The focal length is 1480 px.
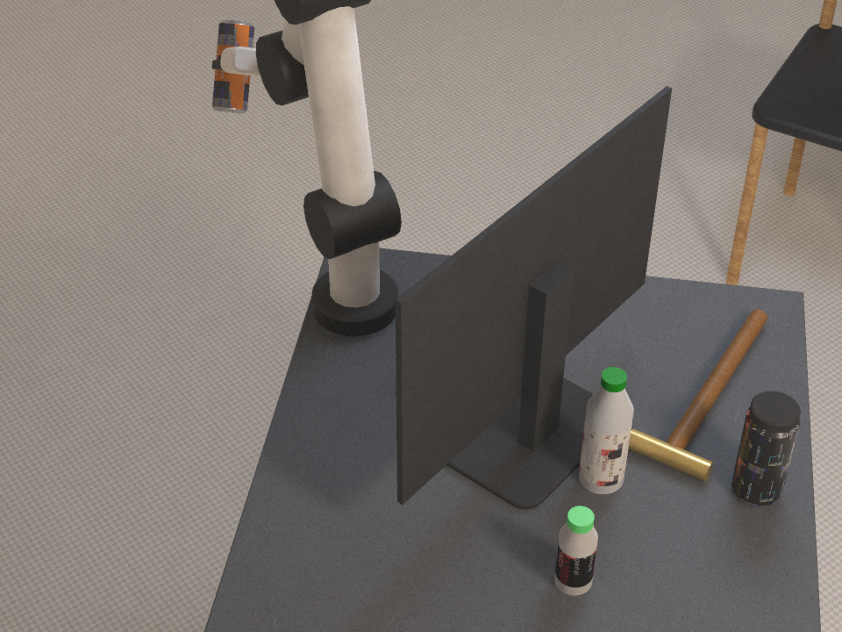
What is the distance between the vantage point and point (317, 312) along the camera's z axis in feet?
6.773

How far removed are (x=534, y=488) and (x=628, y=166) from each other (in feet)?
1.361

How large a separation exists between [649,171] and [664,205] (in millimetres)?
1690

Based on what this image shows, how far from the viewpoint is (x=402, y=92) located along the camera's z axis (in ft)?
12.678

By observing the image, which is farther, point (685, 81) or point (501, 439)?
point (685, 81)

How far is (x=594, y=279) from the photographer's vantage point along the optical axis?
73.43 inches

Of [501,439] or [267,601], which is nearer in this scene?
[267,601]

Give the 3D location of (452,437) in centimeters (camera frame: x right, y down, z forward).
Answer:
(3.7, 14.3, 174.0)

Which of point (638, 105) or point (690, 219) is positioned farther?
point (638, 105)

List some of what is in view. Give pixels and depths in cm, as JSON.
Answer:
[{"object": "hammer", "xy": [699, 408], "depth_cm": 192.7}, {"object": "jar", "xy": [766, 448], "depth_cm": 176.1}]

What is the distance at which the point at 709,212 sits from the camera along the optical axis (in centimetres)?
349.5

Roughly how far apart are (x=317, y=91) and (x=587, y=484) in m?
0.599

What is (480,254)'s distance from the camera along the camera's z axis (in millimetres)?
1592

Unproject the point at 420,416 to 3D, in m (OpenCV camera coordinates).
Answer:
(0.000, 0.112, 1.651)

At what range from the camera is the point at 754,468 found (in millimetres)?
1791

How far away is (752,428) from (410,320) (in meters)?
0.482

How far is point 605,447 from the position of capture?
5.880 ft

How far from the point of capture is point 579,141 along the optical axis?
3.705 metres
